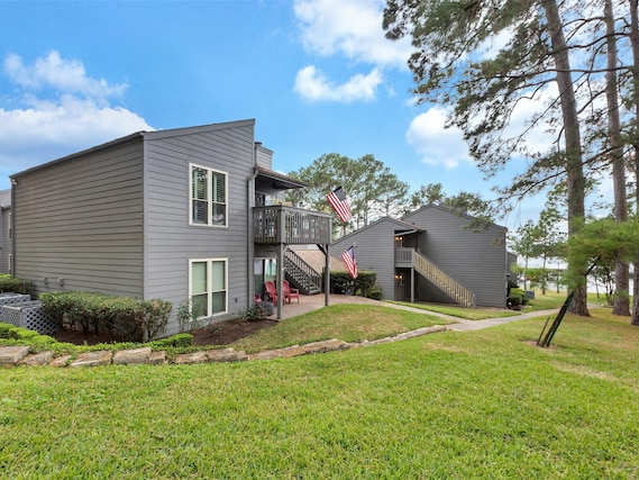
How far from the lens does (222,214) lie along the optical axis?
8791mm

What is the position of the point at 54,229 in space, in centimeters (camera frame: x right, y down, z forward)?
(-850, -32, 899)

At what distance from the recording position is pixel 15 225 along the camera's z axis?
1048cm

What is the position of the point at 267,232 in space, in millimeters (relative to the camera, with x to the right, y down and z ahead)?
(-1697, -248, 9426)

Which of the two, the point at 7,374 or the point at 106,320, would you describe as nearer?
the point at 7,374

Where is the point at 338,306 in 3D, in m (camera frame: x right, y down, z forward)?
(0.60, 2.21, 9.81)

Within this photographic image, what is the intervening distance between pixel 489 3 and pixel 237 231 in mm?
9244

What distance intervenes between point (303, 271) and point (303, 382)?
35.0 feet

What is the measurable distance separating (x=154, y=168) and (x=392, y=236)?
14798 millimetres

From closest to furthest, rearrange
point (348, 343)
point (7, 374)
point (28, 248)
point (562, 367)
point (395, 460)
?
1. point (395, 460)
2. point (7, 374)
3. point (562, 367)
4. point (348, 343)
5. point (28, 248)

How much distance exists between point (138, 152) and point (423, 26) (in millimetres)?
8068

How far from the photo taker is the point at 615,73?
9360 millimetres

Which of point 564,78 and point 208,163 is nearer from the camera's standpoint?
point 208,163

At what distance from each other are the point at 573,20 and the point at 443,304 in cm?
1423

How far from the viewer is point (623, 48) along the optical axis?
9735mm

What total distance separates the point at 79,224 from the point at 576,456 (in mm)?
11081

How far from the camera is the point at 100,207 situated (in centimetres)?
773

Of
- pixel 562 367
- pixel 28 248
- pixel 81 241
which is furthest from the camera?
pixel 28 248

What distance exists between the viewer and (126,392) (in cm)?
308

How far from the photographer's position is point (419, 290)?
20.2 meters

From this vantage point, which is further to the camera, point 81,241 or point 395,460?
point 81,241

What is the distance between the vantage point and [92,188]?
26.0 feet

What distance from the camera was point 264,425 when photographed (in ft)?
8.75
